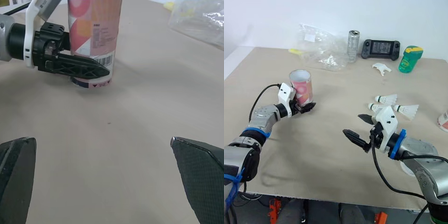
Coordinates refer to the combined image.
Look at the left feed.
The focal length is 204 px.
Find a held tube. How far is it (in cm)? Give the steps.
Location: (93, 36)
Endpoints: (70, 43), (116, 43)
Size in pixels = 116 - 70 = 46 px
True size ≈ 6.0 cm
Depth = focal length × true size / size in pixels = 204 × 6.0 / 46 = 26.6 cm
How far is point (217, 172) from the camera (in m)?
0.068
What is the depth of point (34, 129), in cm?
21.8
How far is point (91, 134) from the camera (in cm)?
20.9
